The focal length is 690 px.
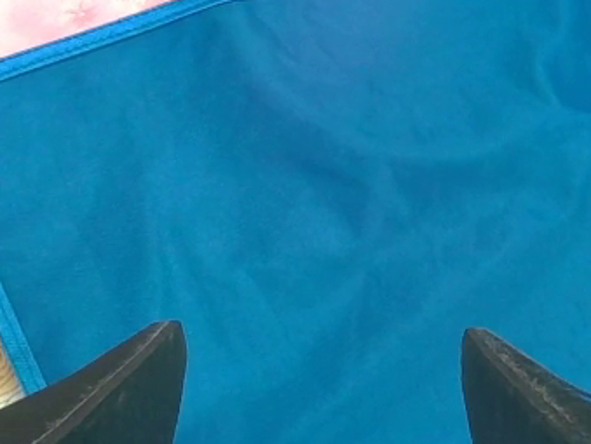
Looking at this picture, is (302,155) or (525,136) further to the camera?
(525,136)

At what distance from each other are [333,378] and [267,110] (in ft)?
0.413

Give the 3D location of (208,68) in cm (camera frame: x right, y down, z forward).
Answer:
(-3.8, -6.8, 30.9)

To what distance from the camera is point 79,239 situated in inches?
11.20

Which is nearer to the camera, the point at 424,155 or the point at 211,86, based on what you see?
the point at 211,86

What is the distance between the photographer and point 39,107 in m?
0.287

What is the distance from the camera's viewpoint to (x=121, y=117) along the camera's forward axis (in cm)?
29.6

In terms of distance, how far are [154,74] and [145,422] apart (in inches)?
8.26

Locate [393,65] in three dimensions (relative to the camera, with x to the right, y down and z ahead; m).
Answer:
(0.048, -0.077, 0.338)

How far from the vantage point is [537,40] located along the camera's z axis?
365mm

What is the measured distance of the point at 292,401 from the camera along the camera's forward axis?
0.990 ft

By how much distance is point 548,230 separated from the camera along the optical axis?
354 millimetres

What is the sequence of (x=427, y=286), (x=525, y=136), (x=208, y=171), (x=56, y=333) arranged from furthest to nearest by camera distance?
(x=525, y=136), (x=427, y=286), (x=208, y=171), (x=56, y=333)

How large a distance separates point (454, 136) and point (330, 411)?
0.486 feet

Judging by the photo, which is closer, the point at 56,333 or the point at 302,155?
the point at 56,333

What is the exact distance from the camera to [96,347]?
0.918 ft

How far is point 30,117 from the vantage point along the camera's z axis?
28.6cm

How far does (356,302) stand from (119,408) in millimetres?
219

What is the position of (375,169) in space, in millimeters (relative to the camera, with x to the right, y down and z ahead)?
(39, -25, 327)

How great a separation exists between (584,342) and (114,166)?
25.4 centimetres

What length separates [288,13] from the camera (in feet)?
1.068

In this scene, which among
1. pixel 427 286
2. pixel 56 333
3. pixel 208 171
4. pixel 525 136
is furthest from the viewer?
pixel 525 136

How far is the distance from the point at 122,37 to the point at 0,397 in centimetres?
15.7
